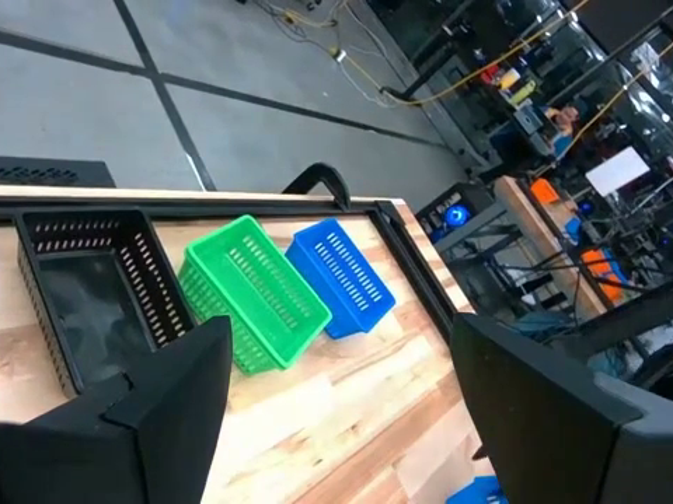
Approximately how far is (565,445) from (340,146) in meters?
3.099

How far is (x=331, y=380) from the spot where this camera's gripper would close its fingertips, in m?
0.468

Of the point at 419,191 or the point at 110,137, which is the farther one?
the point at 419,191

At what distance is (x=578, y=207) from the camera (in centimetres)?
263.2

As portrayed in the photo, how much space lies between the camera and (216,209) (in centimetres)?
55.9

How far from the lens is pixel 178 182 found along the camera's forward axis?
1.805 metres

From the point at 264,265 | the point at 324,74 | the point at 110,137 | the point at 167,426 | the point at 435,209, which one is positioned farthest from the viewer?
the point at 324,74

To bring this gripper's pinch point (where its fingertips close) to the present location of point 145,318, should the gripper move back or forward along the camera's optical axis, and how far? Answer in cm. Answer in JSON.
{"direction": "forward", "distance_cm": 29.6}

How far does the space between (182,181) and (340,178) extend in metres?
1.243

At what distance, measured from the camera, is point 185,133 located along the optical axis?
2.003m

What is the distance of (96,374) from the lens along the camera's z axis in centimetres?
35.4

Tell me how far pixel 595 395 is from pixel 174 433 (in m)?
0.063

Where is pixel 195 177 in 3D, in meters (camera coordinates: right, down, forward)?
(-0.602, -0.319, 1.891)

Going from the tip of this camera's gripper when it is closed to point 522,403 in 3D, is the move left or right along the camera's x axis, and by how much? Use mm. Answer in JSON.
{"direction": "right", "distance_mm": 31}

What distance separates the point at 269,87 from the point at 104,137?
4.664 feet

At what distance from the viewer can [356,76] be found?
164.12 inches

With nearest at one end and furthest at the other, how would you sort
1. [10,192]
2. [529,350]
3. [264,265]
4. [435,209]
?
[529,350] → [10,192] → [264,265] → [435,209]

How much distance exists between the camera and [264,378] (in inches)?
19.00

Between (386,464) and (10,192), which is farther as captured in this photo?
(386,464)

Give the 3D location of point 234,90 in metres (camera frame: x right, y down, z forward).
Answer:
(-0.577, -0.912, 2.524)

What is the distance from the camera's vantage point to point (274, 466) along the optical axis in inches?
17.00

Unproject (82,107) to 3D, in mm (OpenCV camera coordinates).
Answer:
(-971, -554, 1653)

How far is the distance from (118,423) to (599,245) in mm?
2094

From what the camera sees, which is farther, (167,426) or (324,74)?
(324,74)

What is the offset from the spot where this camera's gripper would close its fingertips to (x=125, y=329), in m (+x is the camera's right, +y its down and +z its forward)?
(-0.191, 0.050, 0.282)

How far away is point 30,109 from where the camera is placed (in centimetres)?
147.2

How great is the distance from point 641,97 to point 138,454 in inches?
194.19
